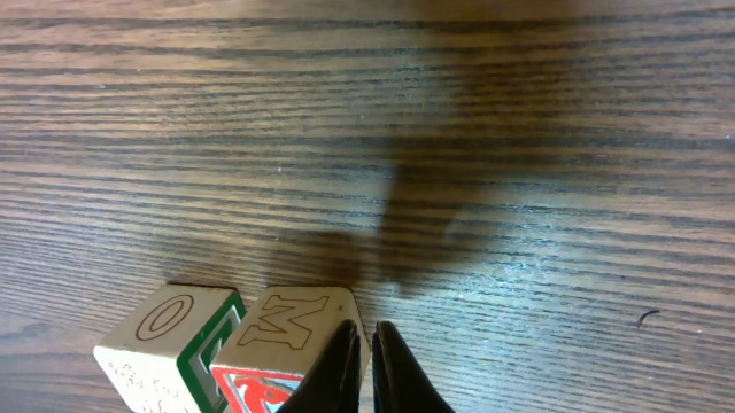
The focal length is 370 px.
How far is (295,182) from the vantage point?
0.096 meters

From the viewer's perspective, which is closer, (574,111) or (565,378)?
(574,111)

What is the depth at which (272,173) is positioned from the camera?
0.317 ft

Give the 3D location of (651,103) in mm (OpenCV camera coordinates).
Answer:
(53, -18, 67)

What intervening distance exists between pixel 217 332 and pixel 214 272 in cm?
1.9

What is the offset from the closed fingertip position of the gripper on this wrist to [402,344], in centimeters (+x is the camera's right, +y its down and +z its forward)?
(0.8, -0.6, -1.7)

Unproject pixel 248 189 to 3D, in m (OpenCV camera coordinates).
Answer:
(-0.031, -0.004, 0.101)

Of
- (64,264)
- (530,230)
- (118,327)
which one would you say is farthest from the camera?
(64,264)

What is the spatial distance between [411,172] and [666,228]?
0.055m

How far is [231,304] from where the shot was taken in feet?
0.394

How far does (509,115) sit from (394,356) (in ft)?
0.174

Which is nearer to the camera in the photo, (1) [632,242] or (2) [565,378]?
(1) [632,242]

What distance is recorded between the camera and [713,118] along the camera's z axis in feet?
0.217

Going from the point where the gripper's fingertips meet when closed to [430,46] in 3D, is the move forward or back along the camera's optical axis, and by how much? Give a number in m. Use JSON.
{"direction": "back", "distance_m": 0.022}

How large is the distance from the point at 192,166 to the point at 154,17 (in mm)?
37

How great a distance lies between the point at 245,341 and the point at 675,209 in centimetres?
10.2

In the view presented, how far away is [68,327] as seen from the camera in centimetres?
16.7

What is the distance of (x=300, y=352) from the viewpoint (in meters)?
0.090

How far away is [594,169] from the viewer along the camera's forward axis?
0.076m

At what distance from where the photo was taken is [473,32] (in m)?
0.070

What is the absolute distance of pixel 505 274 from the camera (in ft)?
0.305

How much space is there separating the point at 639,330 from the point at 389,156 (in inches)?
2.95

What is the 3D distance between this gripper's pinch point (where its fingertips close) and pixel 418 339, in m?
0.024

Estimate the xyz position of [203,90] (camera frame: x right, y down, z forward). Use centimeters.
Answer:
(-3.9, -2.8, 9.0)

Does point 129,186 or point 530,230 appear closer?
point 530,230

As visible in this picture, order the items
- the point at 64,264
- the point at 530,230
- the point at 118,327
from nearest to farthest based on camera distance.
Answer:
the point at 530,230, the point at 118,327, the point at 64,264

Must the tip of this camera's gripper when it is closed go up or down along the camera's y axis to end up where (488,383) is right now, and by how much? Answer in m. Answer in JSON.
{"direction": "down", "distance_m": 0.020}
